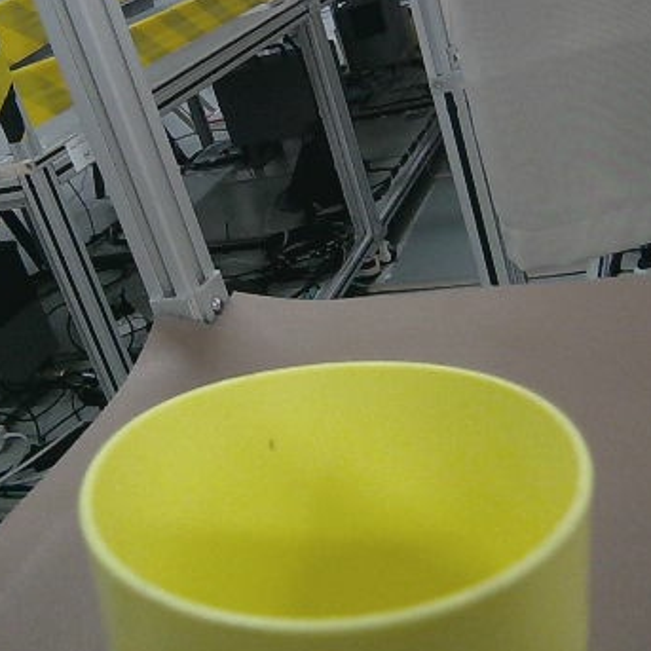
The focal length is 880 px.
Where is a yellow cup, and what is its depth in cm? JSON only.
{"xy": [331, 513], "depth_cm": 16.3}
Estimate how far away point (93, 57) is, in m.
0.450
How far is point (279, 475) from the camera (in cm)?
16.2
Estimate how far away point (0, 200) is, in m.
1.361
